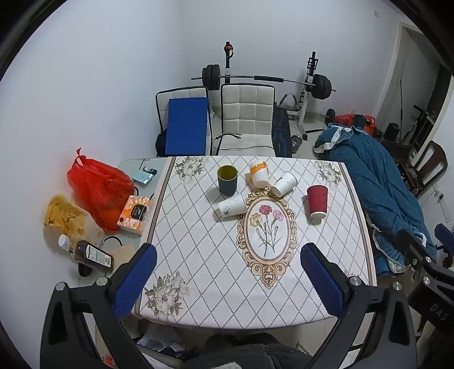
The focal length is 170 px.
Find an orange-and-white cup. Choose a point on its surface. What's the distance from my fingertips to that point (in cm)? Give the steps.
Where the fingertips would meet: at (227, 238), depth ≈ 13.1 cm
Orange-and-white cup: at (259, 174), depth ≈ 64.7 cm
Forward = object depth - fingertip depth = 64.7 - 13.1 = 51.6 cm
Right of the fingertips ≈ 11.9 cm
Down from the fingertips ≈ -10.5 cm
Distance = √(forward² + right² + down²) = √(51.6² + 11.9² + (-10.5)²) = 54.0 cm
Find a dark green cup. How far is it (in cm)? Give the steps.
Location: (227, 180)
Opposite edges: (218, 180), (237, 180)
Apparent size = 237 - 218 = 19 px
Physical size ≈ 6.6 cm
Distance from the camera = focal length × physical size / apparent size = 170 × 6.6 / 19 = 59.1 cm
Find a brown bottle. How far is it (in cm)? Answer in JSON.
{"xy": [90, 253], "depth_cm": 39.1}
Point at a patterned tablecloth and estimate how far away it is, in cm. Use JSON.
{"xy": [199, 256], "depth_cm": 53.9}
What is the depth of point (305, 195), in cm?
66.2
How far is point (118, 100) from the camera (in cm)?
69.3
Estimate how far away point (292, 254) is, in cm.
53.0
